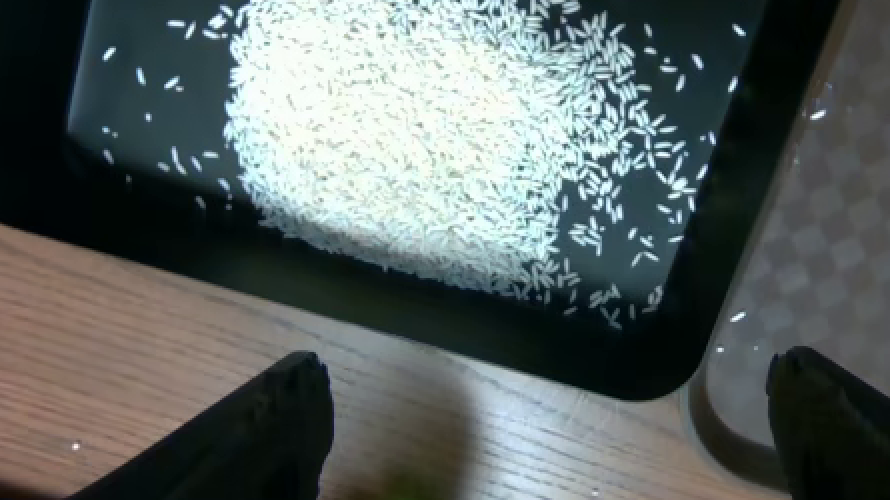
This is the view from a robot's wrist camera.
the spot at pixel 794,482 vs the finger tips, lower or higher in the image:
Lower.
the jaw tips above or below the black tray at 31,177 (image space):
Below.
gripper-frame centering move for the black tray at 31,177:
Left: 19cm, then down: 4cm.
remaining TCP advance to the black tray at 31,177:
14cm.
